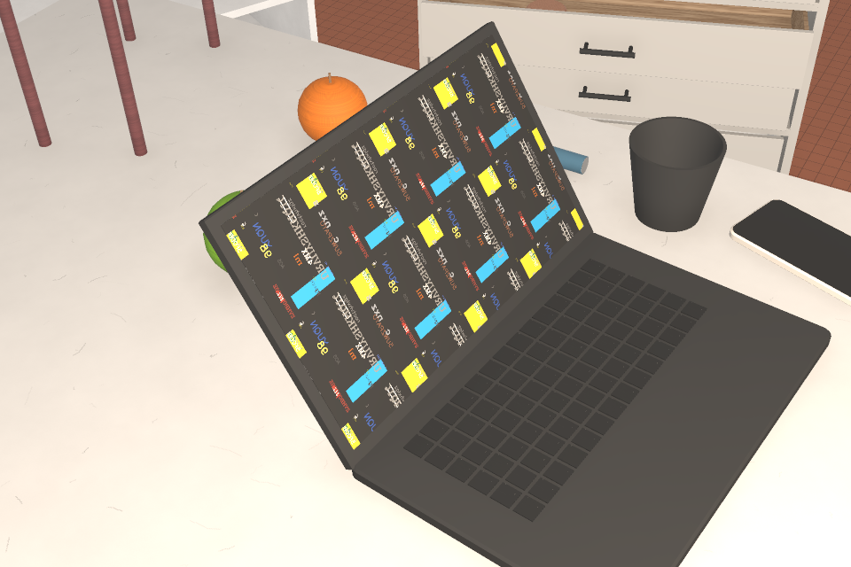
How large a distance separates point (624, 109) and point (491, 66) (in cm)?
140.7

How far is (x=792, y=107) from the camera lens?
87.86 inches

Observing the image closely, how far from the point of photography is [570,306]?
0.900 metres

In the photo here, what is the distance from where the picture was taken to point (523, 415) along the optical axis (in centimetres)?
81.2

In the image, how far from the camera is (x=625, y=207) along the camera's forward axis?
1022mm

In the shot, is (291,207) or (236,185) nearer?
(291,207)

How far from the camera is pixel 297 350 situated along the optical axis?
0.756 m

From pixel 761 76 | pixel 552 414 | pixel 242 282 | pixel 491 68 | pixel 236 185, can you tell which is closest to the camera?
pixel 242 282

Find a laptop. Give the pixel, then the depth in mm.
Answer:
[503,330], 882 mm

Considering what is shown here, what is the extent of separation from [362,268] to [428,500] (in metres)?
0.174

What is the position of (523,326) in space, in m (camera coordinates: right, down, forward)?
(0.079, 0.035, 0.884)

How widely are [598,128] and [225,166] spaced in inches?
15.01

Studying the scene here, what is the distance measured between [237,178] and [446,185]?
0.292 m

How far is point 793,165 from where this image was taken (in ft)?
7.848

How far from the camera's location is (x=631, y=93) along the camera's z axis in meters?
2.231

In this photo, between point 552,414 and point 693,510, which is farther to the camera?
point 552,414

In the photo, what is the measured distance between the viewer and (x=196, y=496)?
0.778 meters

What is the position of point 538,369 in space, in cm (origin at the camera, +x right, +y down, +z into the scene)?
(8.8, 6.7, 84.8)
